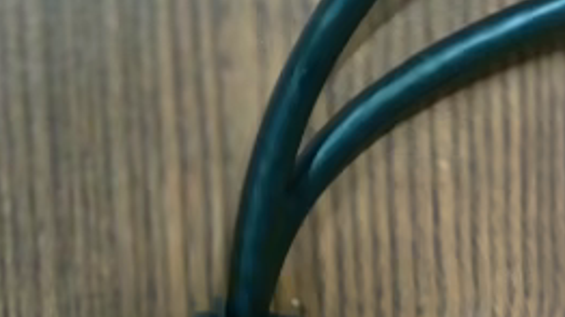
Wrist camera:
How far back from the lens is the spot at (16, 188)? [centimetres] Answer: 9.6
Checking: how far is the spot at (212, 117) from my camera right now? [centimetres] Answer: 9.7
Estimate the camera's range to the spot at (296, 294). [centimetres] Answer: 10.2
What's the distance between the spot at (270, 259) and the spot at (212, 117)? [centimetres] Answer: 2.1
Compute the depth of the spot at (302, 216) in camera coordinates. [centimetres] Answer: 9.9
From the camera, how far is the spot at (1, 117)? [centimetres] Answer: 9.4
distance from camera to the spot at (270, 259)? [centimetres] Answer: 9.8
What's the depth to the spot at (346, 102)? [centimetres] Answer: 9.9
